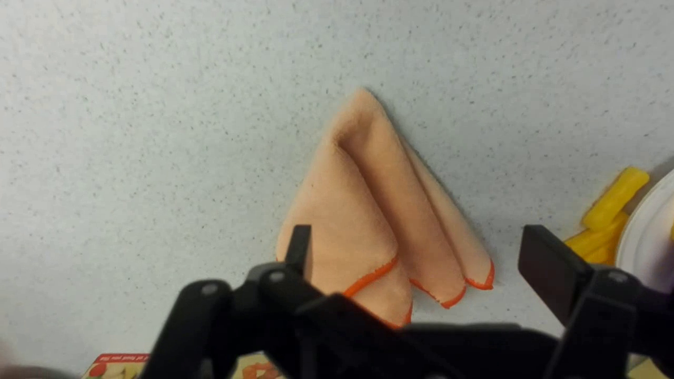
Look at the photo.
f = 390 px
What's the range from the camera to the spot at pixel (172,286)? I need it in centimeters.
35.5
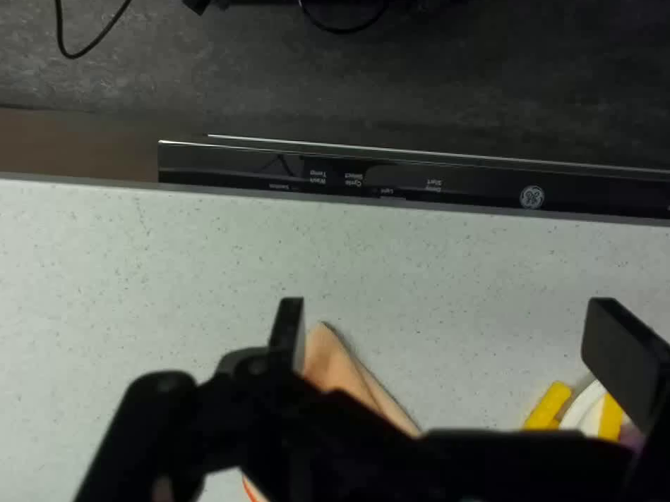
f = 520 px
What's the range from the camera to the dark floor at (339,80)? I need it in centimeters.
117.5
